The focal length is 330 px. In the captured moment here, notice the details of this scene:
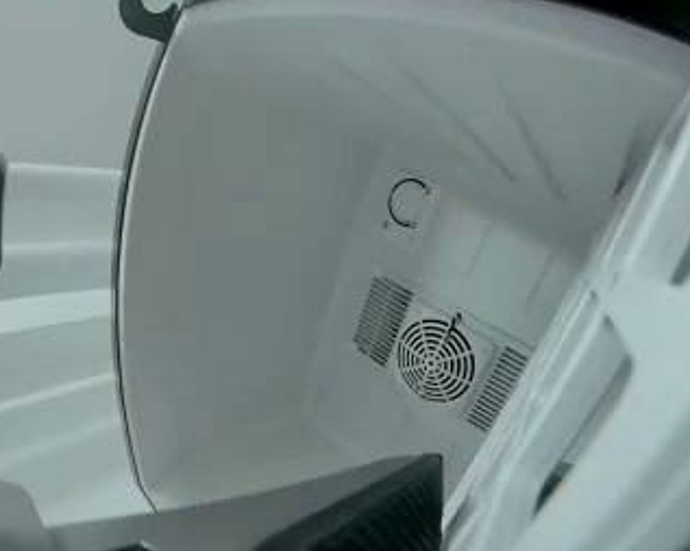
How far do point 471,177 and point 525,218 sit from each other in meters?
0.060

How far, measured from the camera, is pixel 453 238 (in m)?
0.276

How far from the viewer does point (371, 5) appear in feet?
0.268

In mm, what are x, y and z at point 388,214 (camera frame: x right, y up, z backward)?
(40, 59, -320)

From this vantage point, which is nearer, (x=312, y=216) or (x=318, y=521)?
(x=318, y=521)

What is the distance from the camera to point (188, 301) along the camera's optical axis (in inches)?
10.23

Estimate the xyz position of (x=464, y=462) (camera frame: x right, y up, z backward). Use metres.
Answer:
(0.106, -0.187, -0.281)

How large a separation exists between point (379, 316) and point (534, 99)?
27.2cm

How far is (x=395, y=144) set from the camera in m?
0.306

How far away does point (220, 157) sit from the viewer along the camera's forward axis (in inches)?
9.07

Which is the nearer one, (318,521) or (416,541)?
(318,521)

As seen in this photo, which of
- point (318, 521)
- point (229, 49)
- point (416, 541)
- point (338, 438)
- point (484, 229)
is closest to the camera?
point (318, 521)

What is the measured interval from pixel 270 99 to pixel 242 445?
0.326 metres

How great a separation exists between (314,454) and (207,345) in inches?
7.12

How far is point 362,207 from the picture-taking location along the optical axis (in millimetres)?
338

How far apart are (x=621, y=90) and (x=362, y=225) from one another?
0.293 m

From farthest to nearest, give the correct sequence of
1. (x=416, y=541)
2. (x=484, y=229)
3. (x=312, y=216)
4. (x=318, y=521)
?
(x=312, y=216) > (x=484, y=229) > (x=416, y=541) > (x=318, y=521)

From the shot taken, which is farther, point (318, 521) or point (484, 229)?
point (484, 229)

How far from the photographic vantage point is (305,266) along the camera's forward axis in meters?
0.330

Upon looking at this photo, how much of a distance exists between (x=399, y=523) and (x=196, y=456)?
0.303 m

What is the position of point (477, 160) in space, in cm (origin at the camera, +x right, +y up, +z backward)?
(8.7, 8.2, -21.0)

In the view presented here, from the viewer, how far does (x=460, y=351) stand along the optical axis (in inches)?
10.83

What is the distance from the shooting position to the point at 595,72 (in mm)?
51
